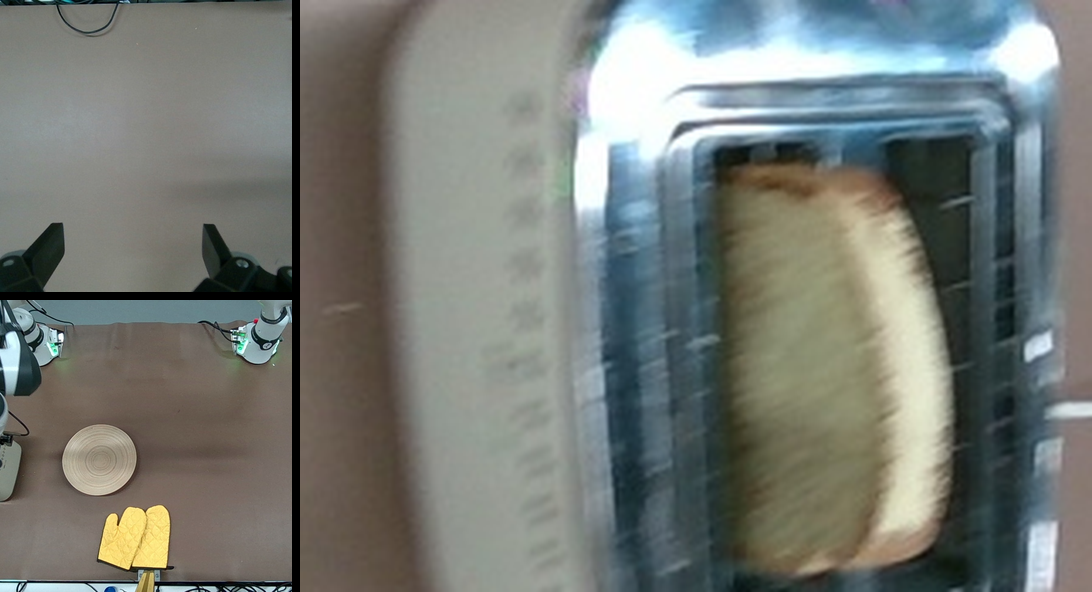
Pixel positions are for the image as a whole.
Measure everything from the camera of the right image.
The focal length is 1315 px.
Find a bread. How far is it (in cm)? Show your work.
Pixel: (836, 370)
Edge pixels: (831, 171), (843, 570)
Size in the image = sqrt((843 - 831)**2 + (570 - 171)**2) = 399 px
Physical size ~ 10.0 cm
Distance = focal length * physical size / size in the image = 1315 * 10.0 / 399 = 33.0 cm
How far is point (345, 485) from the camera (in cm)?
46.5
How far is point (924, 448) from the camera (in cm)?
31.8
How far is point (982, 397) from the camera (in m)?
0.391
